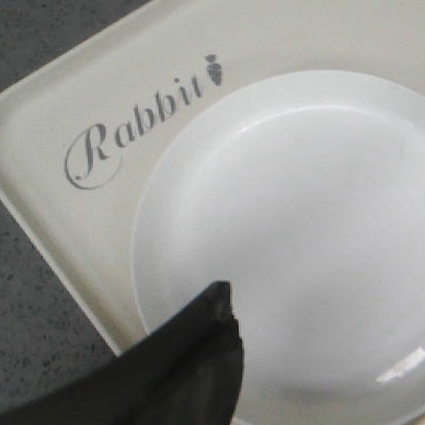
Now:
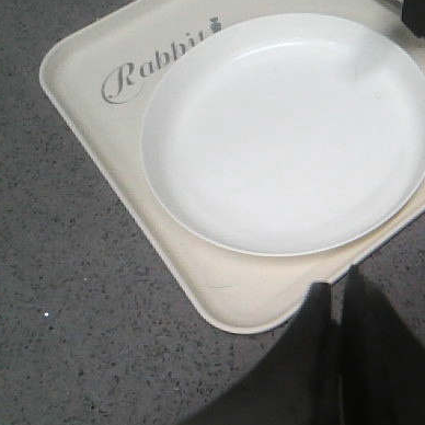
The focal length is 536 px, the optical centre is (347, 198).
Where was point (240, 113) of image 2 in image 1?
[256, 208]
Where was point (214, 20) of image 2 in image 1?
[211, 59]
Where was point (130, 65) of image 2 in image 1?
[101, 128]
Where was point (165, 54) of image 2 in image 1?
[148, 111]
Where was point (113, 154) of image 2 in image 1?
[91, 268]
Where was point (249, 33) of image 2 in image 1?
[262, 92]
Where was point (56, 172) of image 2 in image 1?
[15, 292]
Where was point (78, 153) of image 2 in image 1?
[42, 264]
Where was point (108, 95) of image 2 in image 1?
[75, 176]
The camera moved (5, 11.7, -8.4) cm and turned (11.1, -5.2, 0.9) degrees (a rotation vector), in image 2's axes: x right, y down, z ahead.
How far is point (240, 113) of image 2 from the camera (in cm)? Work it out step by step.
In image 1: (256, 208)
Lens distortion: small
Corrected for the turn = (256, 208) rotated by (-11.1, 5.2, -0.9) degrees = (305, 314)
Disparity in y = 314 - 113 = 201 px
Pixels from centre = 314 - 198 = 116 px
Depth = (focal length * move down - pixels from centre * move ahead) / disparity = (536 * 11.7 - 116 * (-8.4)) / 201 = (6271.2 - (-974.4)) / 201 = 7245.6 / 201 = 36.0 cm
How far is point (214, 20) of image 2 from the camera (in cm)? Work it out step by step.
In image 1: (211, 59)
Lens distortion: small
Corrected for the turn = (211, 59) rotated by (-11.1, 5.2, -0.9) degrees = (264, 169)
Disparity in y = 169 - 20 = 149 px
Pixels from centre = 169 - 198 = -29 px
Depth = (focal length * move down - pixels from centre * move ahead) / disparity = (536 * 11.7 - (-29) * (-8.4)) / 149 = (6271.2 - 243.6) / 149 = 6027.6 / 149 = 40.5 cm
